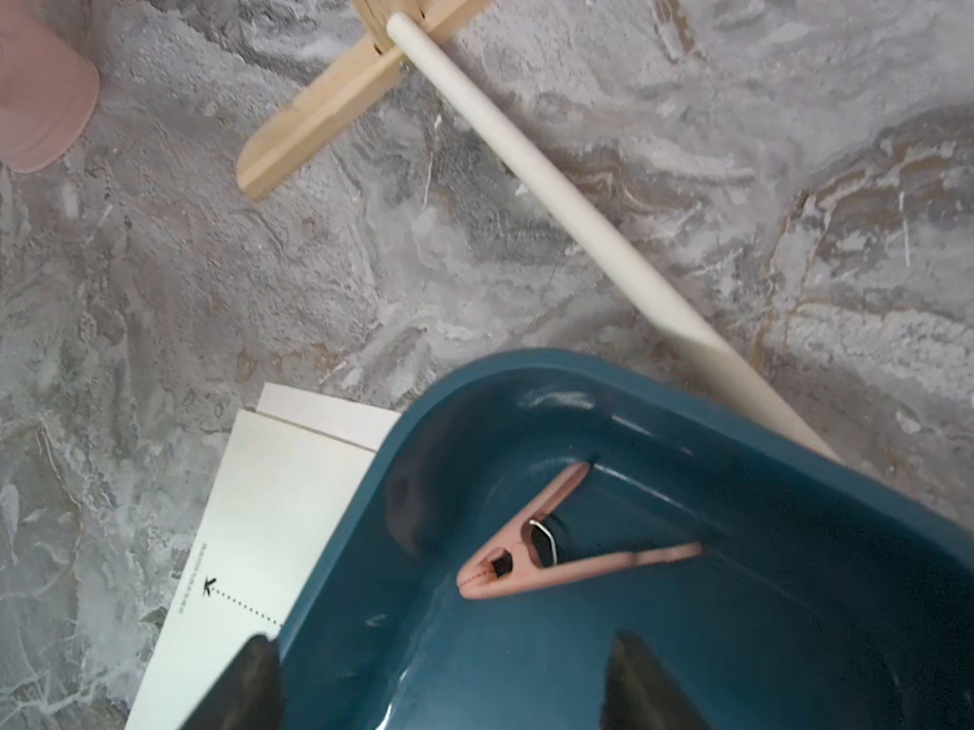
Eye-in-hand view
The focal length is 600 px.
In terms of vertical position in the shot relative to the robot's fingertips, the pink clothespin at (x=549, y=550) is further up.
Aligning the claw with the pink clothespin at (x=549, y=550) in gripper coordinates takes 1.4 in right and 2.7 in down.
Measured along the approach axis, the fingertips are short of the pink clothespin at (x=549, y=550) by 3.6 in.
